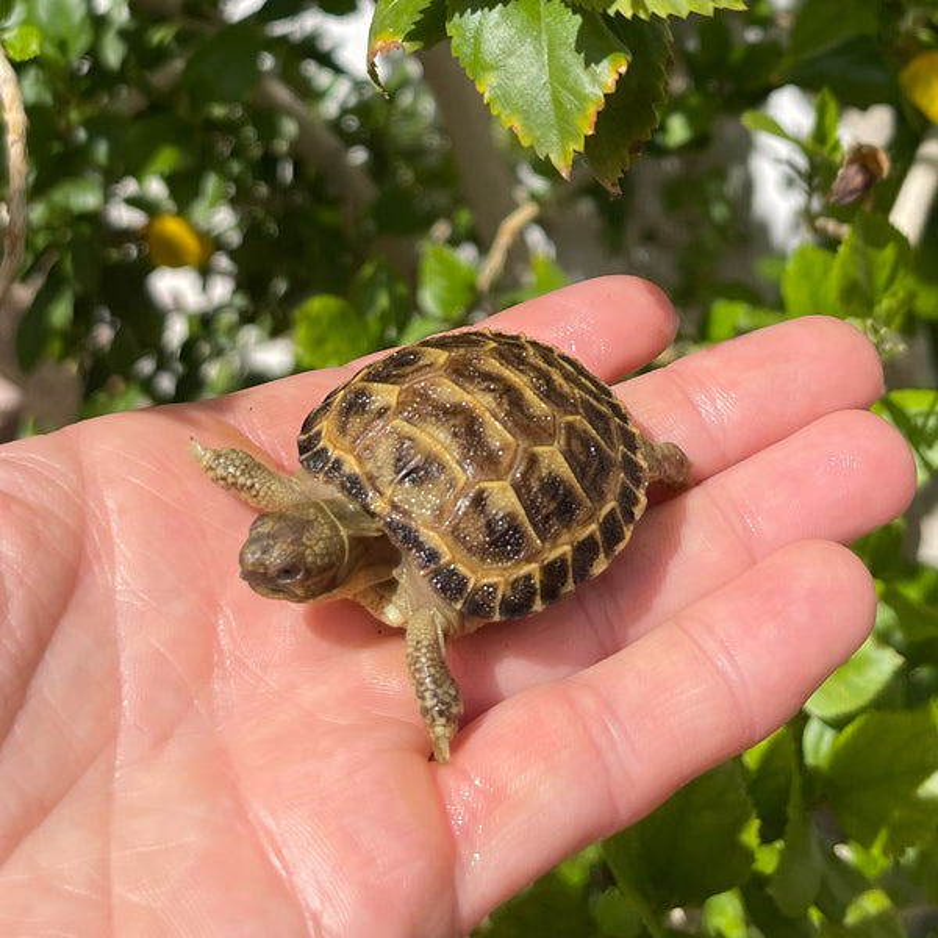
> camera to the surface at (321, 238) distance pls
Maybe 25.2 centimetres.
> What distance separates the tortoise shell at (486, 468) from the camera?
About 18.1 centimetres from the camera.
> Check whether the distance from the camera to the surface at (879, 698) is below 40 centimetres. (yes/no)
yes
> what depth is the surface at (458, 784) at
I'd estimate 16.5 centimetres.
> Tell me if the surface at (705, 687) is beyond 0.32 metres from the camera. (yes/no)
no
